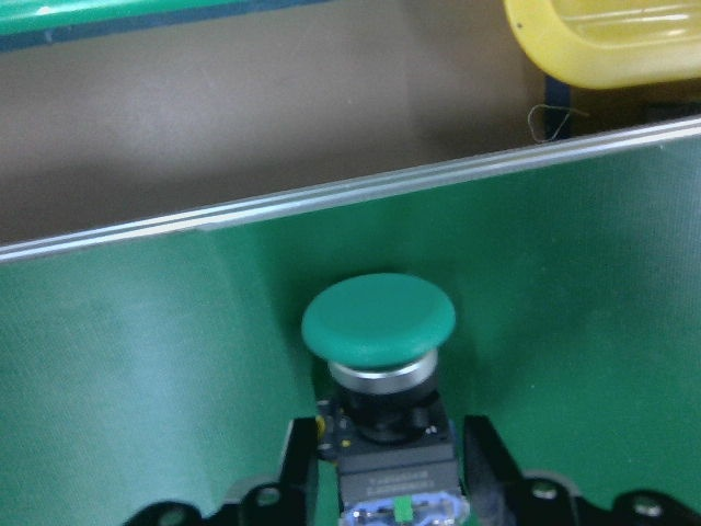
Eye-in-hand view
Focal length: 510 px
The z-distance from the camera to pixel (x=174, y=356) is 15.3 centimeters.
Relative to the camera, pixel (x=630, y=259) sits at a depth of 15.1 centimeters.
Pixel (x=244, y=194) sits 20.8 centimeters from the camera.
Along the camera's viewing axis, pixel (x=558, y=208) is 14.5 centimeters out.
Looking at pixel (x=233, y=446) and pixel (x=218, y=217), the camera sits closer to pixel (x=218, y=217).
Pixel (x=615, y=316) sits 15.7 centimeters from the camera.
